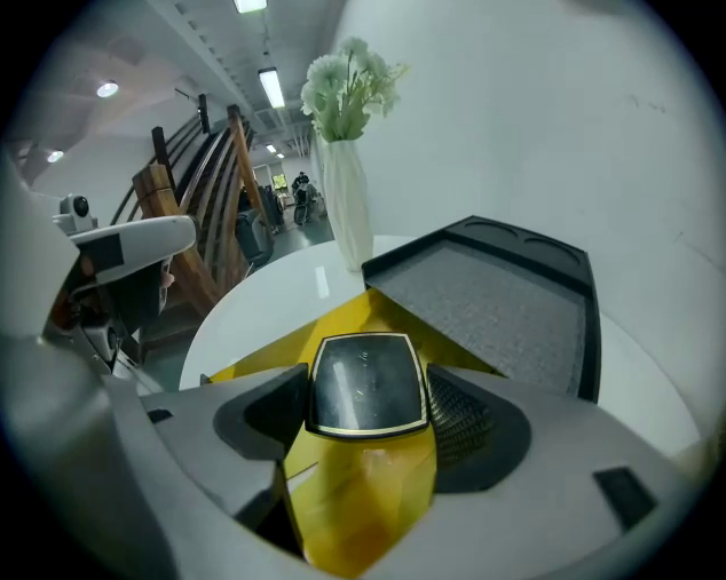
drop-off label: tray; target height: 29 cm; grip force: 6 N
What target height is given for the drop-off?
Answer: The target height is 29 cm.
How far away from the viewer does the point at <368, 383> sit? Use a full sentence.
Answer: Measured from the camera, the point at <368, 383> is 83 millimeters away.
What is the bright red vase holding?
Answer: The vase is white; it holds pale flowers.
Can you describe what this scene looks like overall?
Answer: A gripper holds a dark, shiny, rounded-square object over a round white table, with a yellow surface beneath it and a black-rimmed gray tray nearby. A white vase of pale flowers stands on the table next to a white wall. In the background there is a wooden structure and a long room with ceiling lights.
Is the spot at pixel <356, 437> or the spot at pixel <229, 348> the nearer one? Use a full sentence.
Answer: The spot at pixel <356, 437> and the spot at pixel <229, 348> differ in depth, and the closer of them is the spot at pixel <356, 437>.
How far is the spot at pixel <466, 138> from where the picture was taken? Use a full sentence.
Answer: The camera is separated from the spot at pixel <466, 138> by 291 millimeters.
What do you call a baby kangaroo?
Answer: A joey.
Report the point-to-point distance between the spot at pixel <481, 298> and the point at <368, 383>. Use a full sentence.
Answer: The actual distance between the spot at pixel <481, 298> and the point at <368, 383> is close to 126 millimeters.
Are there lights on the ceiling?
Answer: Yes, several are lit.
